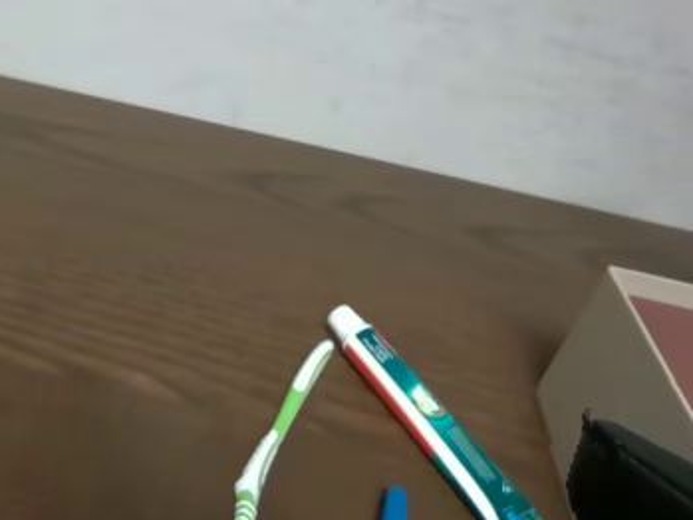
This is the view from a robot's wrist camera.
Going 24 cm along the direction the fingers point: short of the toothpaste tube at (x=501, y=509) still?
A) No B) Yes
A

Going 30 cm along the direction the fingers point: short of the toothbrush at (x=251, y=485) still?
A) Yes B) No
B

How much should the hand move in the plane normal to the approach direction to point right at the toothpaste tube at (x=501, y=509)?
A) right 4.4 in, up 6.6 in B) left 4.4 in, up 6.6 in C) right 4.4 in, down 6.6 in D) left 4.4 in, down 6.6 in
C

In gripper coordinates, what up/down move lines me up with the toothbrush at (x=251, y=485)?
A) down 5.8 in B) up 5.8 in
A

